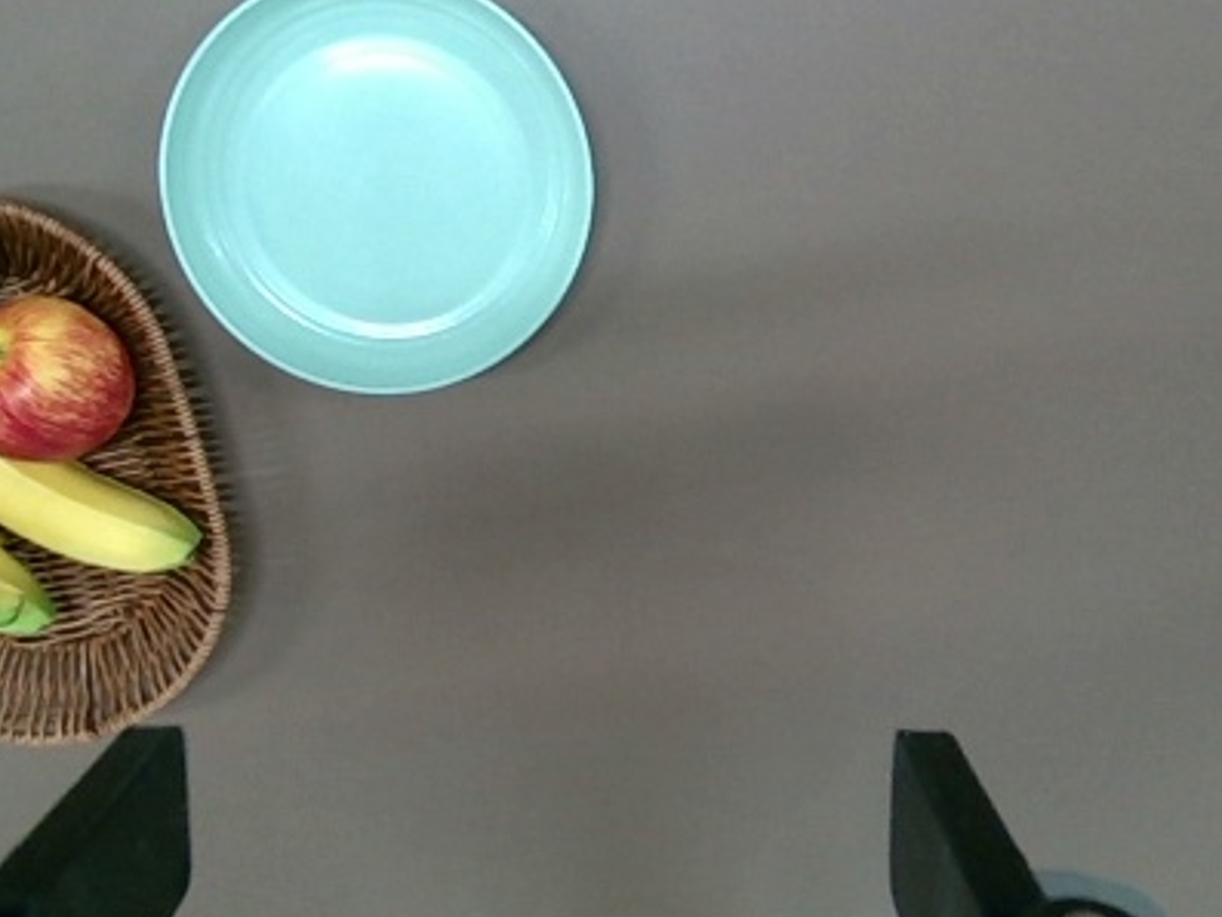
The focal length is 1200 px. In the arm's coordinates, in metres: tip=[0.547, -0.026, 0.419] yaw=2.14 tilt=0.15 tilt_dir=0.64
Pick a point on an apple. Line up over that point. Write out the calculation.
Apple: pixel (38, 386)
Going straight down, the gripper lands at: (586, 234)
Offset right in the picture ~ -0.237 m
Offset up in the picture ~ -0.050 m
Picture right, in the arm's axes = (cos(yaw), sin(yaw)) = (cos(2.14), sin(2.14)) = (-0.539, 0.842)
Picture up, in the arm's axes = (-sin(yaw), cos(yaw)) = (-0.842, -0.539)
Move = offset right * picture right + offset up * picture up = -0.237 * (-0.539, 0.842) + (-0.050) * (-0.842, -0.539) = (0.170, -0.173) m
Goal = tip + move = (0.547, -0.026) + (0.170, -0.173) = (0.717, -0.199) m
Distance to move = sqrt(0.170**2 + (-0.173)**2) = 0.243 m
Already lined up (within 0.02 m)? 0.243 >= 0.02, so no
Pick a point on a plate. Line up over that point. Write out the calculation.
Plate: pixel (373, 155)
Going straight down, the gripper lands at: (586, 234)
Offset right in the picture ~ -0.100 m
Offset up in the picture ~ 0.038 m
Picture right, in the arm's axes = (cos(yaw), sin(yaw)) = (cos(2.14), sin(2.14)) = (-0.539, 0.842)
Picture up, in the arm's axes = (-sin(yaw), cos(yaw)) = (-0.842, -0.539)
Move = offset right * picture right + offset up * picture up = -0.100 * (-0.539, 0.842) + 0.038 * (-0.842, -0.539) = (0.022, -0.105) m
Goal = tip + move = (0.547, -0.026) + (0.022, -0.105) = (0.569, -0.131) m
Distance to move = sqrt(0.022**2 + (-0.105)**2) = 0.107 m
Already lined up (within 0.02 m)? 0.107 >= 0.02, so no
